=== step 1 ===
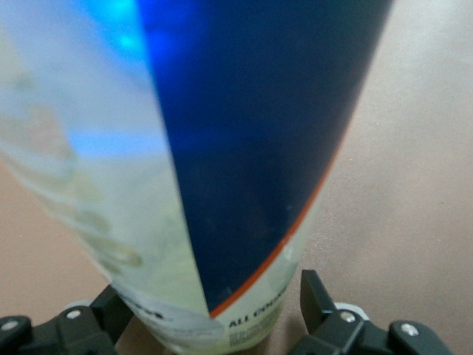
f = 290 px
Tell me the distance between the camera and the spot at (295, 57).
88 mm
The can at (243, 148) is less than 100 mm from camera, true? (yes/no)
yes
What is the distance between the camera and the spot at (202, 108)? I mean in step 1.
76 mm
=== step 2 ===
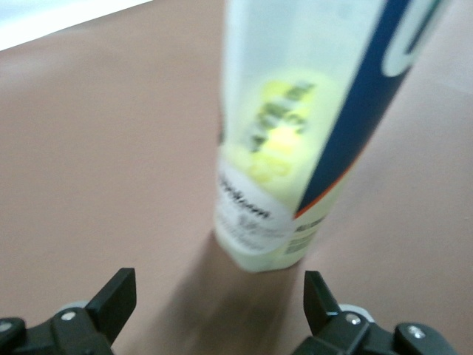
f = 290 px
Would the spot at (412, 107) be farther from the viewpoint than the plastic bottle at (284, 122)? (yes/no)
yes
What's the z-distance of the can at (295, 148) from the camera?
110 mm
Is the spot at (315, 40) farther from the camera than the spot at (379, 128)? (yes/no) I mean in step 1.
no
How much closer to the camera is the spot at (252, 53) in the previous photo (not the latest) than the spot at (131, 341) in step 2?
99 mm
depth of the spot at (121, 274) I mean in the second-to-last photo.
85 mm
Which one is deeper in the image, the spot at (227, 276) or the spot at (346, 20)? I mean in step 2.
the spot at (227, 276)
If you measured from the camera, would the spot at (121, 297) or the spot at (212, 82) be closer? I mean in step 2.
the spot at (121, 297)
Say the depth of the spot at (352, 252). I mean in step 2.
228 mm
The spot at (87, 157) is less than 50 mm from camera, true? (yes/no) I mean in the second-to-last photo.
no
